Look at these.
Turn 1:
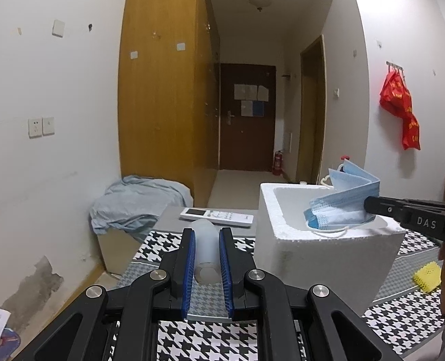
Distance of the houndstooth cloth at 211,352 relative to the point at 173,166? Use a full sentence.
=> The real-world distance between the point at 173,166 and the houndstooth cloth at 211,352 is approximately 54.5 in.
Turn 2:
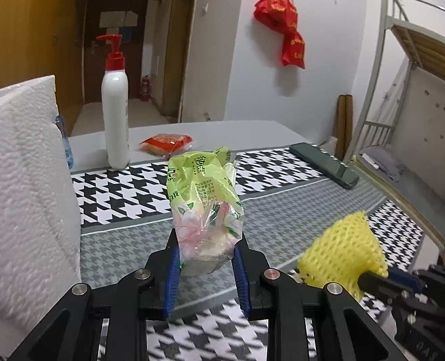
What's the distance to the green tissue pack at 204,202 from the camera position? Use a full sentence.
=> From where the picture was taken, the green tissue pack at 204,202 is about 4.5 in away.
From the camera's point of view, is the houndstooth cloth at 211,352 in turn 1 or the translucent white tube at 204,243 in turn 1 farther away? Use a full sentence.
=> Looking at the translucent white tube at 204,243 in turn 1 and the houndstooth cloth at 211,352 in turn 1, the one further back is the houndstooth cloth.
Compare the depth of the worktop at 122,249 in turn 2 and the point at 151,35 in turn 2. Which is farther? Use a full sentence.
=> Of the two, the worktop at 122,249 in turn 2 and the point at 151,35 in turn 2, the farther is the point at 151,35 in turn 2.
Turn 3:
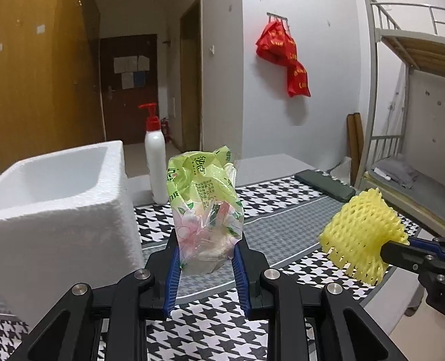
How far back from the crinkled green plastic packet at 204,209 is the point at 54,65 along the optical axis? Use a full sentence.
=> Depth-wise, the point at 54,65 exceeds the crinkled green plastic packet at 204,209 by 30.1 in.
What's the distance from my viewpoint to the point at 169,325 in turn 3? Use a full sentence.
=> The point at 169,325 in turn 3 is at a depth of 7.3 in.
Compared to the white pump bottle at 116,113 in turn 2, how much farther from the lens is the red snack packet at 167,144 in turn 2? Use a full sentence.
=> The range offset of the red snack packet at 167,144 in turn 2 beyond the white pump bottle at 116,113 in turn 2 is 3.7 in.
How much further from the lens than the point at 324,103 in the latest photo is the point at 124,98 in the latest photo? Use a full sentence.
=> The range offset of the point at 124,98 in the latest photo beyond the point at 324,103 in the latest photo is 60.5 in.
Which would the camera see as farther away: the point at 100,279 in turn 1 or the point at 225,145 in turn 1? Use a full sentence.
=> Of the point at 100,279 in turn 1 and the point at 225,145 in turn 1, the one sitting further away is the point at 225,145 in turn 1.
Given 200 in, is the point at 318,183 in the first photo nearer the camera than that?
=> yes
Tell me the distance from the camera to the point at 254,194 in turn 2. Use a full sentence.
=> The estimated depth of the point at 254,194 in turn 2 from the camera is 11.7 in.
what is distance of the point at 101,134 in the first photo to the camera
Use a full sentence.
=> The camera is separated from the point at 101,134 in the first photo by 47.6 in.
